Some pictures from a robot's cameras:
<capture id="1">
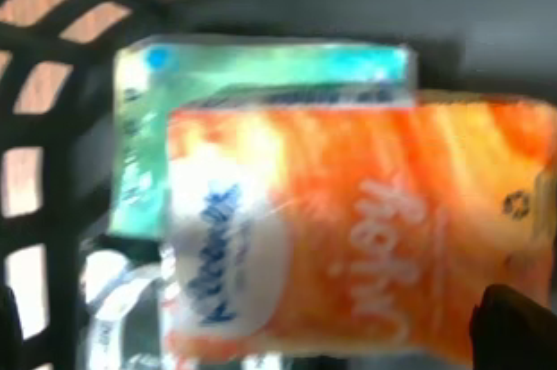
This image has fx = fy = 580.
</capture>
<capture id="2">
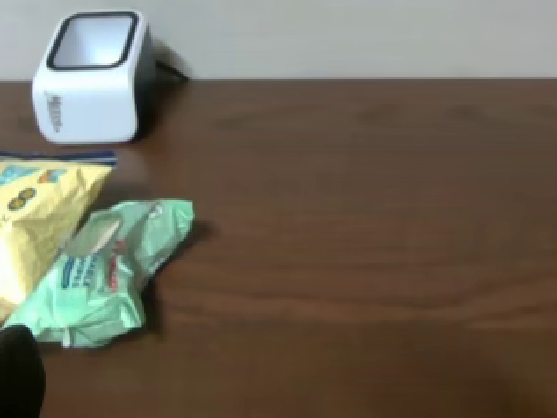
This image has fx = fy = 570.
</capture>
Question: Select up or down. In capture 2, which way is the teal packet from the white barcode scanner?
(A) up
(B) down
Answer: B

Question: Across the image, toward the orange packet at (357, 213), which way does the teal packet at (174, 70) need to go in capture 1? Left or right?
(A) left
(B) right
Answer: B

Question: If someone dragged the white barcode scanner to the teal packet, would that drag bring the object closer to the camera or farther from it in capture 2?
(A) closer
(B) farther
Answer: A

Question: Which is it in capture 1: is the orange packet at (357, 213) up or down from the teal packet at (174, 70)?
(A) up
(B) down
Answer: B

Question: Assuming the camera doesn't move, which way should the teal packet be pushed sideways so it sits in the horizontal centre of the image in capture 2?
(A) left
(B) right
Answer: B

